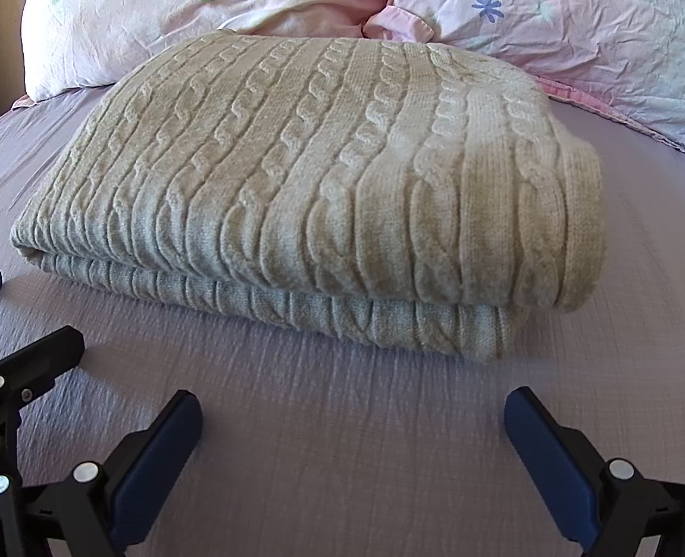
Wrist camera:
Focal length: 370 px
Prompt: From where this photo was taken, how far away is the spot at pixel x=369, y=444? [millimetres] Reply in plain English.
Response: In camera coordinates, the spot at pixel x=369, y=444 has a depth of 105 mm.

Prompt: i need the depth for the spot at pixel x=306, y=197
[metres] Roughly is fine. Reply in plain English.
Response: In camera coordinates, the spot at pixel x=306, y=197 has a depth of 0.10 m.

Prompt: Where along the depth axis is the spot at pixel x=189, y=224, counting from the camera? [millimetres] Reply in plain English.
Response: The camera sees the spot at pixel x=189, y=224 at a depth of 100 mm.

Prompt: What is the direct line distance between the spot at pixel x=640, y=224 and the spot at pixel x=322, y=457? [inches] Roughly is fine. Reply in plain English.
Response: Taking depth into account, the spot at pixel x=640, y=224 and the spot at pixel x=322, y=457 are 8 in apart.

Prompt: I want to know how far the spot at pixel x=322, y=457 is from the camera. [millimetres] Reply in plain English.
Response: Seen from the camera, the spot at pixel x=322, y=457 lies at a depth of 103 mm.

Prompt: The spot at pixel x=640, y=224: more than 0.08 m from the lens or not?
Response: yep

